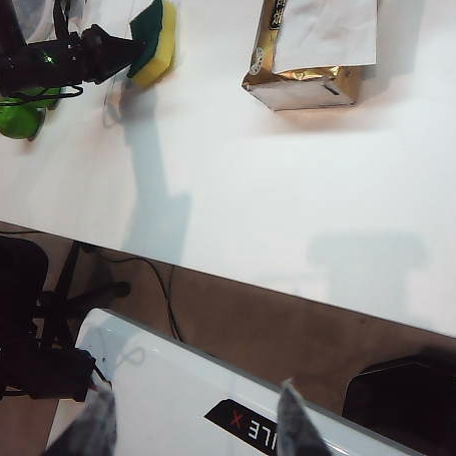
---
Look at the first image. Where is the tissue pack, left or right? right
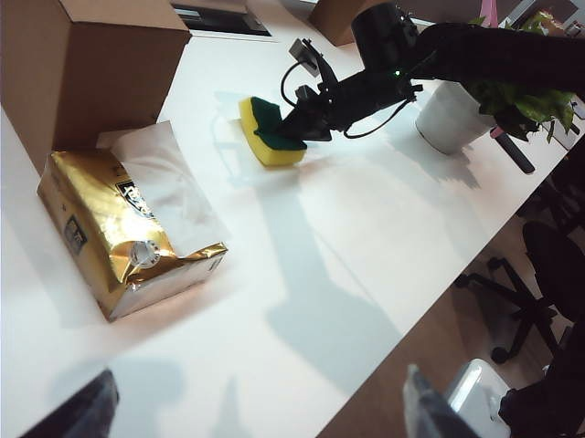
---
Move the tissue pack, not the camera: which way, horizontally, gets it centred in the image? right
